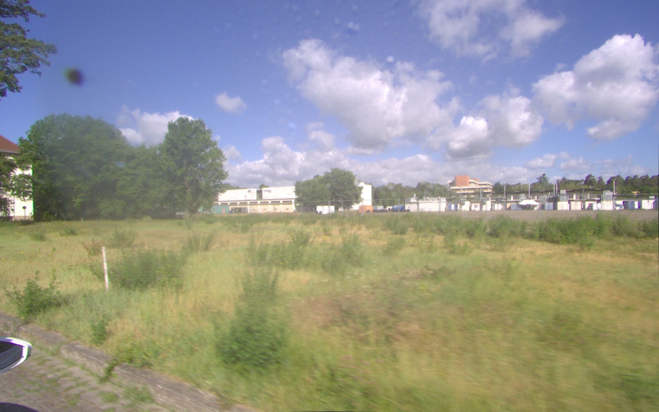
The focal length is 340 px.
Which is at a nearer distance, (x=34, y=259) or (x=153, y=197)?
(x=34, y=259)

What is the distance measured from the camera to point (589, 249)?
9.48m

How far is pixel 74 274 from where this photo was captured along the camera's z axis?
22.6 feet

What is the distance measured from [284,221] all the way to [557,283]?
26648 mm

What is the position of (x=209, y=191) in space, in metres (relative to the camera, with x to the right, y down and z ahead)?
(-13.68, -2.28, 38.30)

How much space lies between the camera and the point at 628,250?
9.71 meters

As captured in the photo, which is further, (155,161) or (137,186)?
(137,186)

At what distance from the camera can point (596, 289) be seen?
19.7 ft

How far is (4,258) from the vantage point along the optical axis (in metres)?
10.3

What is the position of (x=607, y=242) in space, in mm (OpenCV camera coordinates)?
(9062, 961, 11007)

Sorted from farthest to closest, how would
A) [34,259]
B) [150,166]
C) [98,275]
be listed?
[150,166] → [34,259] → [98,275]

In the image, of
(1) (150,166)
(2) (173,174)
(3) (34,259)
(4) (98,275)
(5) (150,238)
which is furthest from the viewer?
(1) (150,166)

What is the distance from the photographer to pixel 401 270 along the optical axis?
7545mm

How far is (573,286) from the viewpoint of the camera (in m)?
6.12

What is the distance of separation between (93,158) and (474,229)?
45.4 metres

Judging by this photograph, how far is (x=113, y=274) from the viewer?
6.36 meters

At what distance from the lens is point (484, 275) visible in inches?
245

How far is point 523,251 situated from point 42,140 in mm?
68671

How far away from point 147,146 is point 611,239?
49022mm

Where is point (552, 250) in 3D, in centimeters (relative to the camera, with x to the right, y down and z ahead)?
(682, 112, 1036)

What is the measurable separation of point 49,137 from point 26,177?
7.18 meters

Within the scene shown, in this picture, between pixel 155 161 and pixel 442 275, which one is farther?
pixel 155 161

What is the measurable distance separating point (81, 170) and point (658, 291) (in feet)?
177
